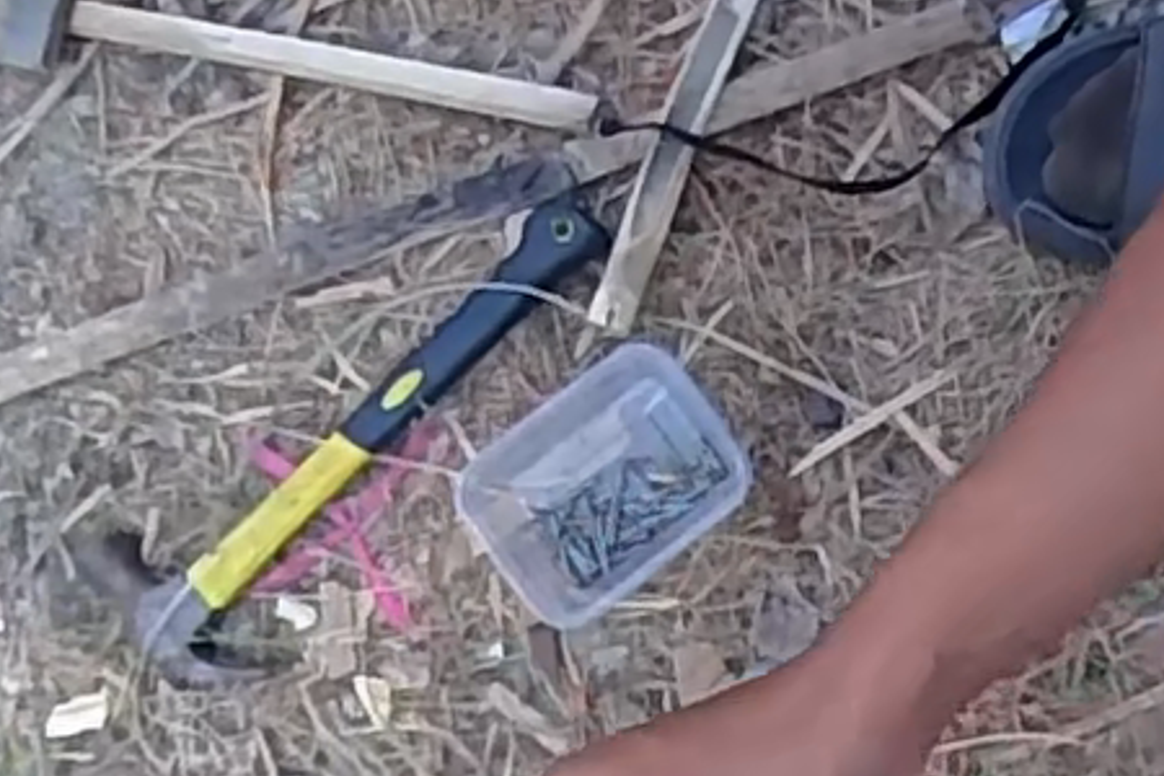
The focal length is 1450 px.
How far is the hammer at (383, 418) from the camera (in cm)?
63.2
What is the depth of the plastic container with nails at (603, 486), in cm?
62.0
